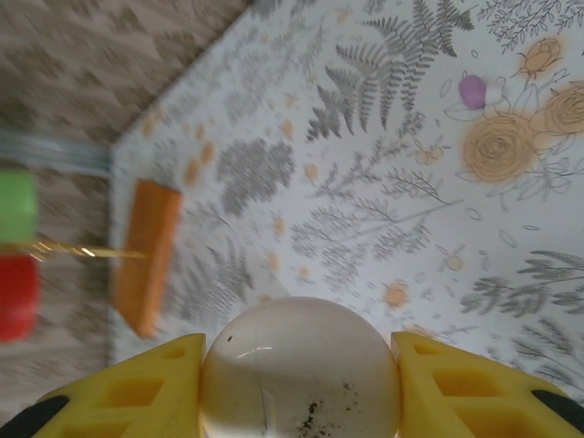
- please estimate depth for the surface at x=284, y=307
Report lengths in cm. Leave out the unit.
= 8.3
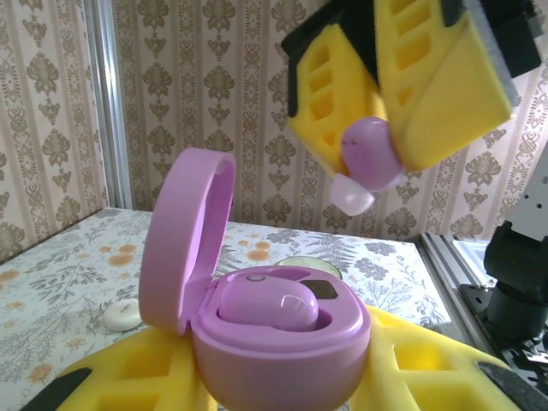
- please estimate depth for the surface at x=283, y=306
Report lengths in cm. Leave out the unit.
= 6.6
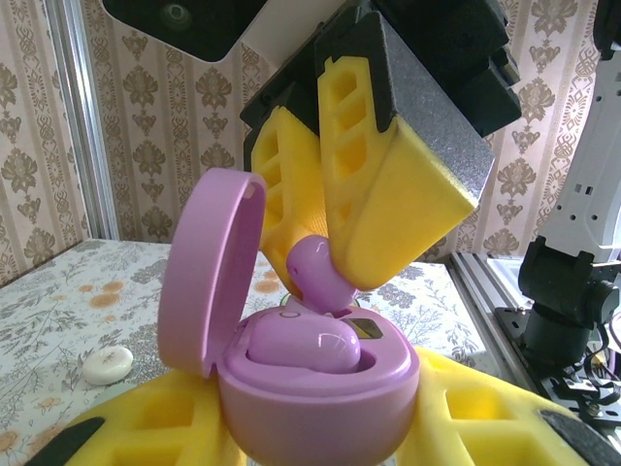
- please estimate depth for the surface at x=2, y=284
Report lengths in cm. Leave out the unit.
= 58.9
